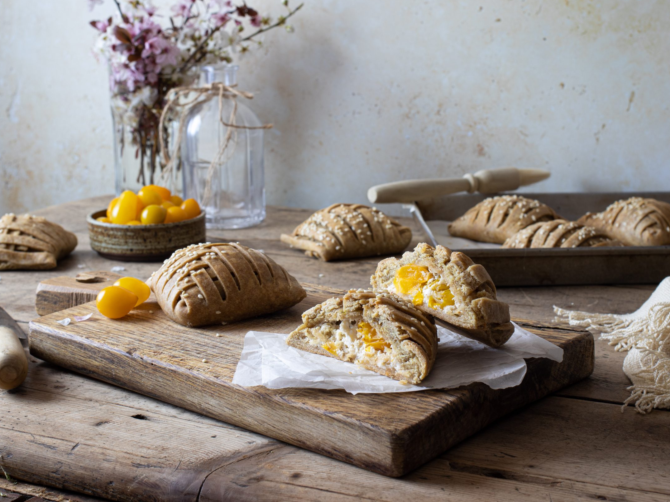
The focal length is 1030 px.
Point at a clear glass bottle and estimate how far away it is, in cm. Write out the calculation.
Position in the image: (233, 163)
Opposite edges: (214, 66), (233, 227)
Span in pixels = √((233 - 214)² + (227 - 66)²) = 162 px
Physical span ≈ 17.0 cm
Distance from the camera = focal length × physical span / span in pixels = 1030 × 17.0 / 162 = 108.1 cm
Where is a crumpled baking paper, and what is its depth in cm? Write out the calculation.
Position in the image: (358, 379)
Opposite edges: (236, 370), (562, 358)
Span in pixels = √((562 - 236)² + (370 - 358)²) = 326 px
Physical span ≈ 20.9 cm
Distance from the camera = focal length × physical span / span in pixels = 1030 × 20.9 / 326 = 66.0 cm
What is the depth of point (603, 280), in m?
0.867
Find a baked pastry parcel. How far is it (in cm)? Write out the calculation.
Position in the image: (222, 285)
Opposite edges: (148, 284), (301, 287)
Span in pixels = √((301 - 148)² + (287 - 284)²) = 153 px
Physical span ≈ 11.0 cm
Distance from the camera = focal length × physical span / span in pixels = 1030 × 11.0 / 153 = 74.1 cm
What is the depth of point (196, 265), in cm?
74.4
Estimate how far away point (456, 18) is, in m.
1.108
